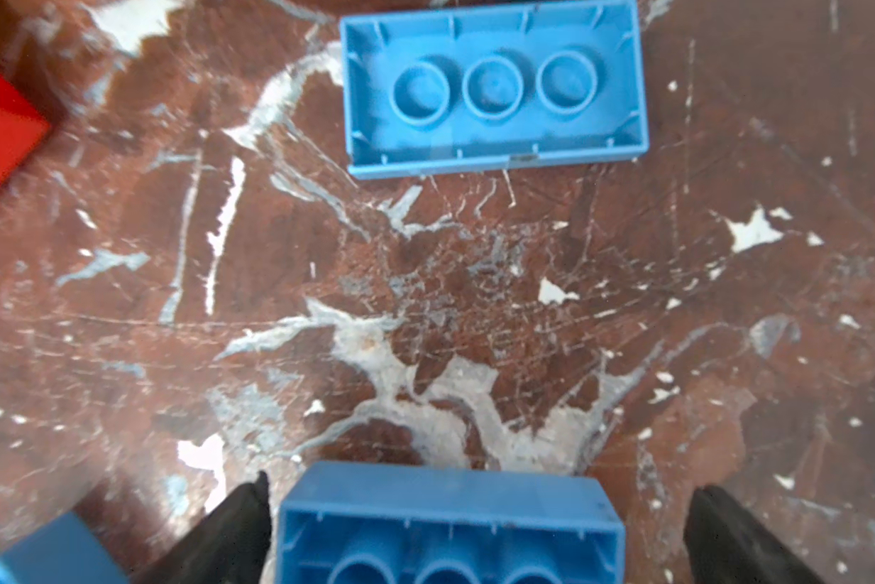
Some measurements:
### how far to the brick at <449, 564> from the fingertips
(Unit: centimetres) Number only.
0.9

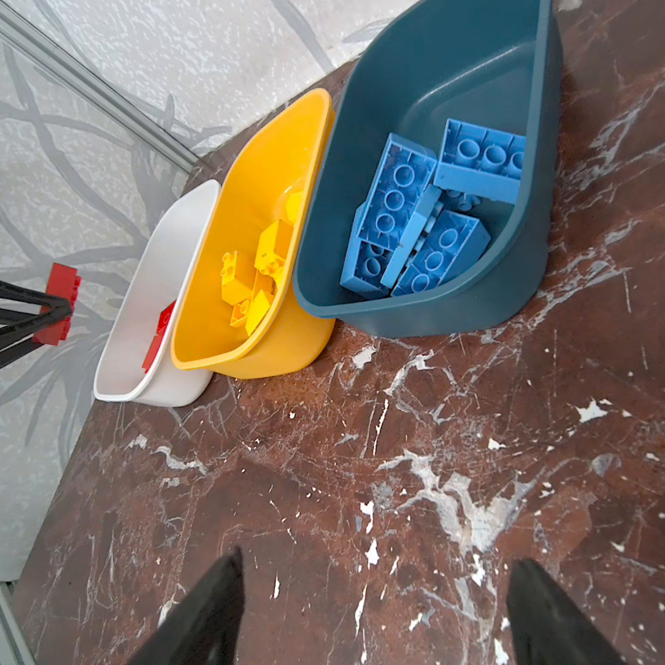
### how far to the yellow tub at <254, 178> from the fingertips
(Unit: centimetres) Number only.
42.9

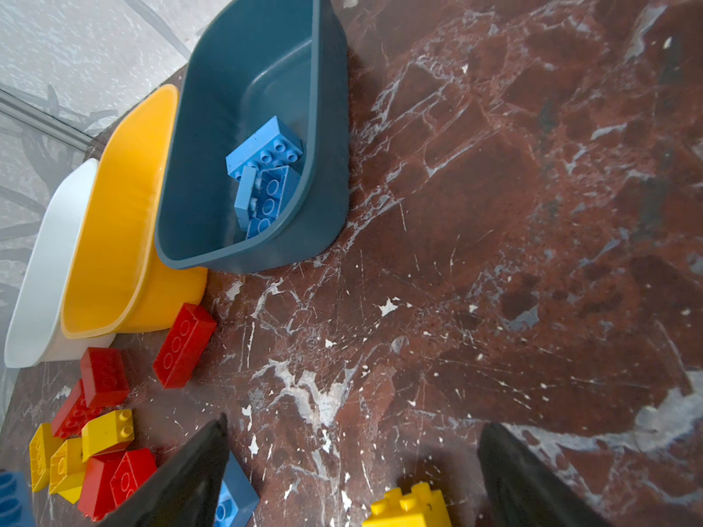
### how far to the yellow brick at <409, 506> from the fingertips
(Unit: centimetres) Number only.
7.3

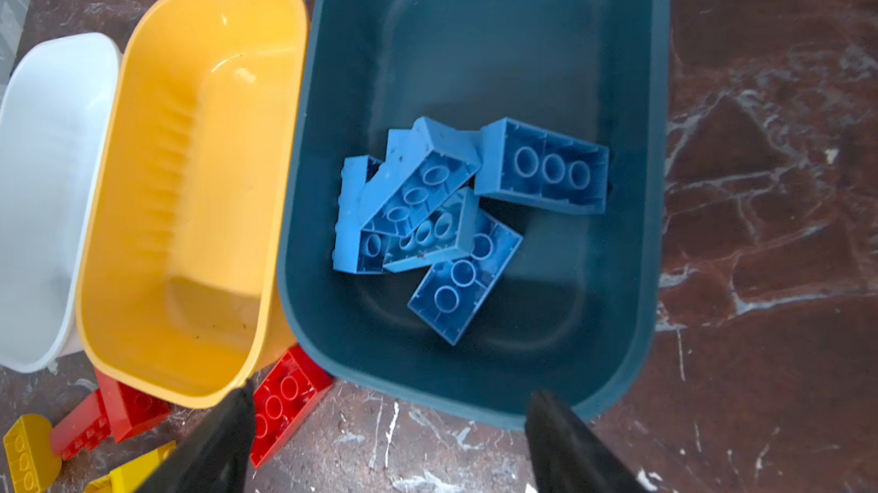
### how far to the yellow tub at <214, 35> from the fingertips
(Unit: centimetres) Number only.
29.1

